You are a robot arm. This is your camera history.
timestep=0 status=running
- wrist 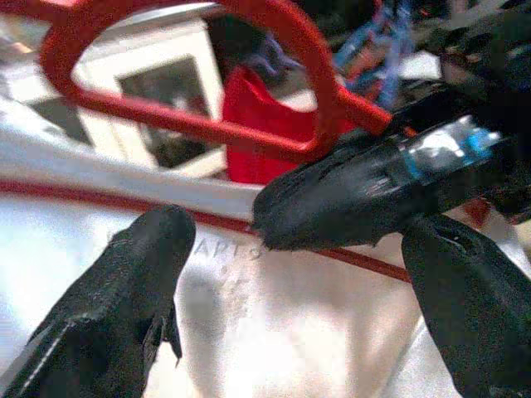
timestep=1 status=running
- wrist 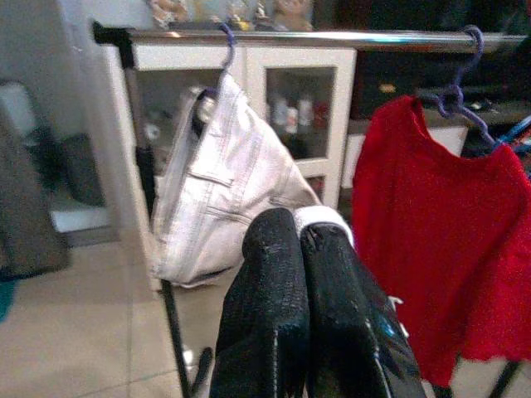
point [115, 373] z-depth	92.7 centimetres
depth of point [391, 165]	55.1 centimetres
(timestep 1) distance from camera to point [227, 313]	6.8 centimetres
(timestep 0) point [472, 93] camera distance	9.2 centimetres
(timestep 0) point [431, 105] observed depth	10.5 centimetres
